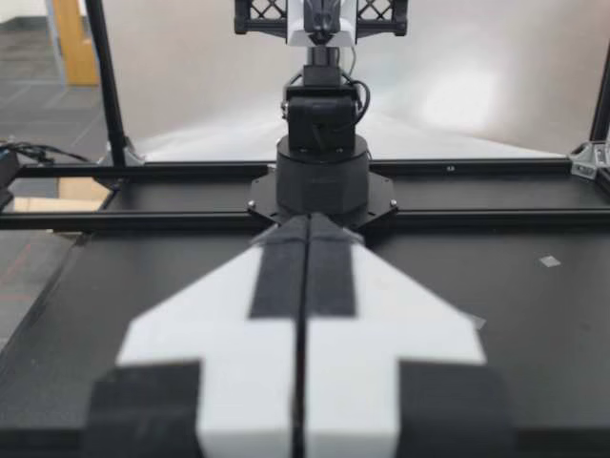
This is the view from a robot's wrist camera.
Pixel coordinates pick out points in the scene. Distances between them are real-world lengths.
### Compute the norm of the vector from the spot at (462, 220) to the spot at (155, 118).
around 532 millimetres

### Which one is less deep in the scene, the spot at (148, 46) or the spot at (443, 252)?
the spot at (443, 252)

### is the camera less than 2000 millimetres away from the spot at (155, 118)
yes

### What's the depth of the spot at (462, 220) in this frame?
around 810 millimetres

